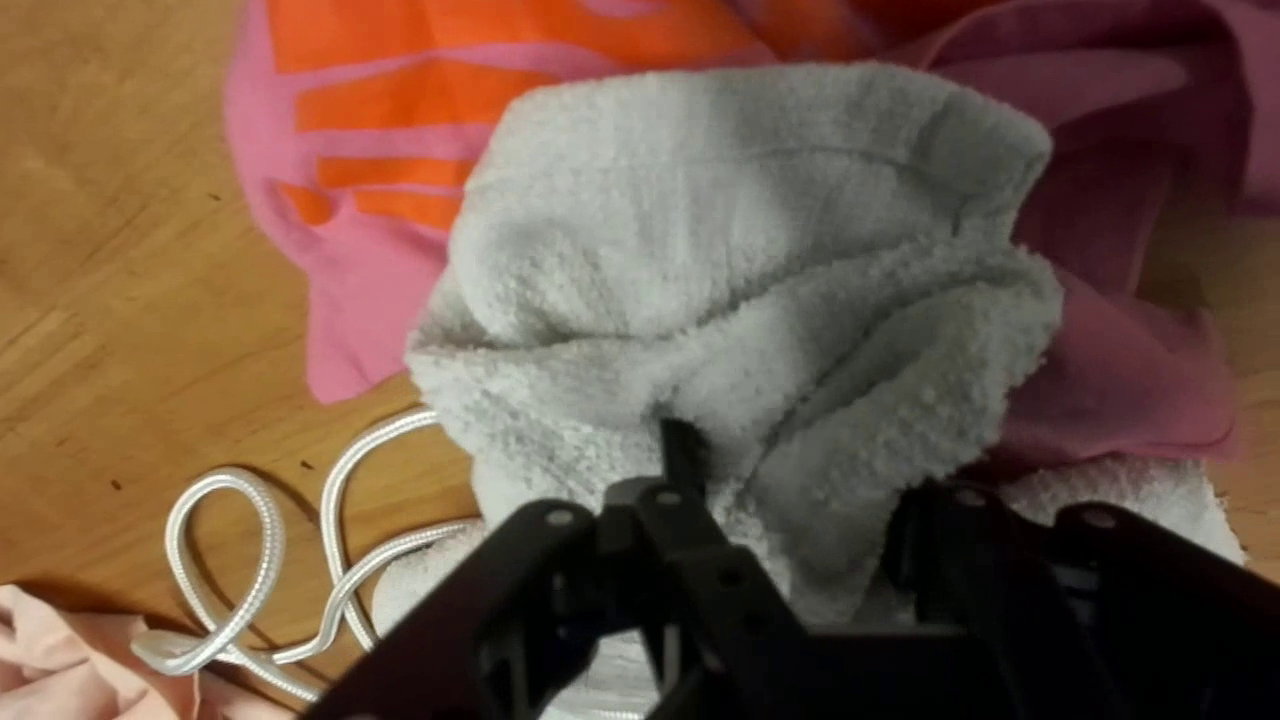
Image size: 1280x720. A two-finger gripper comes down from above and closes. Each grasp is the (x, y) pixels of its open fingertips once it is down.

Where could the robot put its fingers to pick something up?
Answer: [[219, 546], [323, 612]]

